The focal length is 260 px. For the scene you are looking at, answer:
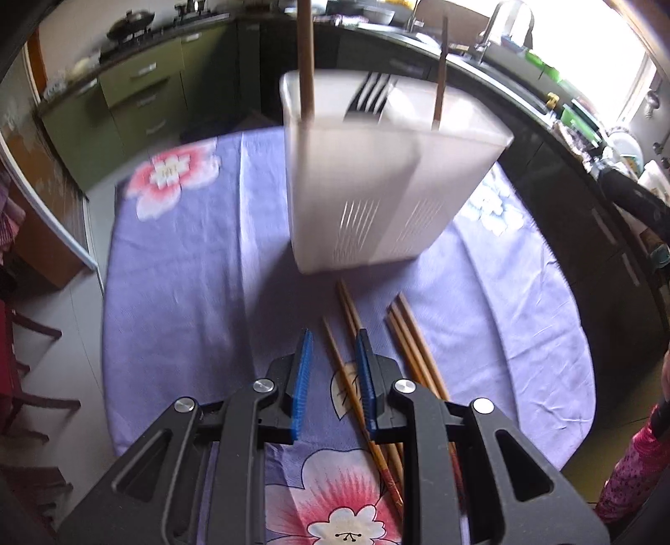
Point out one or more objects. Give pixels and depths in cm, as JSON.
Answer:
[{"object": "dark fork", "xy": [370, 98], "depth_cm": 14.3}, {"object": "purple flowered tablecloth", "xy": [176, 293], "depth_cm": 21.4}, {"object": "white slotted utensil holder", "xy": [377, 188], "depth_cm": 14.8}]

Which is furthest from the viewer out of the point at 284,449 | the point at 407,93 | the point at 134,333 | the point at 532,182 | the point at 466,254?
the point at 532,182

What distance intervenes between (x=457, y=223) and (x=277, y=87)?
138.4 cm

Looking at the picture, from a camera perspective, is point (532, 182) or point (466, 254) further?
point (532, 182)

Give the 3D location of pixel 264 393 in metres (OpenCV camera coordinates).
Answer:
(-0.022, 0.037, 0.073)

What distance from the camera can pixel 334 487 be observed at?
156mm

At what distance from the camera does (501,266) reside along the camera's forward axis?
27.5 cm

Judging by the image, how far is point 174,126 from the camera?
1.249m

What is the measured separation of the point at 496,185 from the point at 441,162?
1.045 ft

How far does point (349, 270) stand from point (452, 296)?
0.111 m

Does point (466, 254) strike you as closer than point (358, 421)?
No

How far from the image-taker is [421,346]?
0.217 metres

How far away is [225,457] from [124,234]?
30.8 centimetres

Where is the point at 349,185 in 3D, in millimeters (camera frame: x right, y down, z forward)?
(9, -51, 140)

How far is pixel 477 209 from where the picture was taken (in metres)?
0.315

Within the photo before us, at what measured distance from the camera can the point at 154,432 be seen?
1.96 inches

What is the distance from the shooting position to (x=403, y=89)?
0.139 metres

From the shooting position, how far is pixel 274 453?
16.5cm
